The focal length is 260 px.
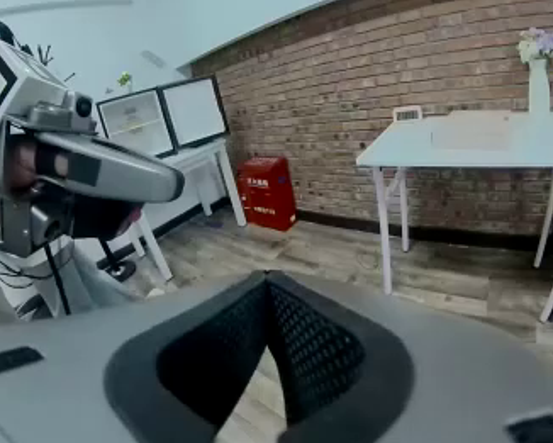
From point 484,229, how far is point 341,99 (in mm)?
1138

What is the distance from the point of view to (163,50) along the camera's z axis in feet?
6.604

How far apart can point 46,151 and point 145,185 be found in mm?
88

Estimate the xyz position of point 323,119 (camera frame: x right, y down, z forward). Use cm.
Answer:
(30.8, -64.1, 154.7)

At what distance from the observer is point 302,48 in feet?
4.451

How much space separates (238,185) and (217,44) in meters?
1.165

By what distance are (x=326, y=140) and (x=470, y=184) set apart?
90.4cm

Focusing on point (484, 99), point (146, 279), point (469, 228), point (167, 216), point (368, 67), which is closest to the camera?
point (484, 99)

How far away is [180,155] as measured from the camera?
1.709m

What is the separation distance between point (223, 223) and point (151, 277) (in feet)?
2.649

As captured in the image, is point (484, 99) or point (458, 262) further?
point (458, 262)

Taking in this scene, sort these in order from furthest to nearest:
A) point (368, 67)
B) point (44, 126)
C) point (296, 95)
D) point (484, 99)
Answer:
point (296, 95) > point (368, 67) > point (484, 99) > point (44, 126)

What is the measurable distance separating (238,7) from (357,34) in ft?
2.735

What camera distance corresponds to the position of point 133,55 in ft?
6.098

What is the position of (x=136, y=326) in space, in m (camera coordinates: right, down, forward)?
(-0.039, 0.032, 0.070)

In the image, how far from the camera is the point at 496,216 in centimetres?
120.9

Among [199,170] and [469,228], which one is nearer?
[469,228]

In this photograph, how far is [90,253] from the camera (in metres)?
1.974

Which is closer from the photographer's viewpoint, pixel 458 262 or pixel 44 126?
pixel 44 126

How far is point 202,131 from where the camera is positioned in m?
1.746

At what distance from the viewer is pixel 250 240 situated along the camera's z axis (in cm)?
210.4

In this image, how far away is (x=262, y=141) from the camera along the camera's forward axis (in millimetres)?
2006

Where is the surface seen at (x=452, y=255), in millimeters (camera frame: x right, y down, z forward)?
(1018, 244, 1396)
